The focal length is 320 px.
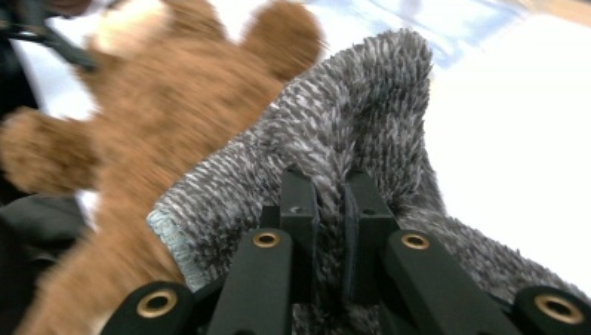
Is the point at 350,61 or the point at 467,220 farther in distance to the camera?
the point at 467,220

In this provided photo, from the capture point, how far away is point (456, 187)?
246 mm

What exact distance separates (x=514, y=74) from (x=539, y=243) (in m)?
0.174

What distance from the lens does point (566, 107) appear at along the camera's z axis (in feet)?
0.906

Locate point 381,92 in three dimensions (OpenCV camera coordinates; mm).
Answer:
(29, -25, 109)

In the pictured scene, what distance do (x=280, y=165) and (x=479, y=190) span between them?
0.203 m

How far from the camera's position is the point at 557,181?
237mm

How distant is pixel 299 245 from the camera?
74 mm

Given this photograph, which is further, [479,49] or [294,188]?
[479,49]

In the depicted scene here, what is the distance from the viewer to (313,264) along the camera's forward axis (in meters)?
0.075

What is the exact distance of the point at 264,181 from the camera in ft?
0.319

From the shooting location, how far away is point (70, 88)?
389 millimetres

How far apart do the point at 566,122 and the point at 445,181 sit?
120 mm

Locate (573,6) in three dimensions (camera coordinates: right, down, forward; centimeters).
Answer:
(29.1, -16.8, 33.9)

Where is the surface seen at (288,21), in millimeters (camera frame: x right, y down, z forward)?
(-5, -102, 223)

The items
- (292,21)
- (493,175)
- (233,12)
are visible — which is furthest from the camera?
(233,12)

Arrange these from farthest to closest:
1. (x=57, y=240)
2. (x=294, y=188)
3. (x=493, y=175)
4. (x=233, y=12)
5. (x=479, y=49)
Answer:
(x=233, y=12), (x=57, y=240), (x=479, y=49), (x=493, y=175), (x=294, y=188)

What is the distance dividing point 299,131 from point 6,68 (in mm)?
482

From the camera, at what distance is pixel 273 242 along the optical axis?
0.069m

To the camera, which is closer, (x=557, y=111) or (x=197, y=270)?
(x=197, y=270)

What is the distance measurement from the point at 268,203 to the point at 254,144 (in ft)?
0.080

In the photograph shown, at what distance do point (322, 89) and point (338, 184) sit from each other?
0.112 ft

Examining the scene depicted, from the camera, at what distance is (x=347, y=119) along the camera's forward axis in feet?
0.322
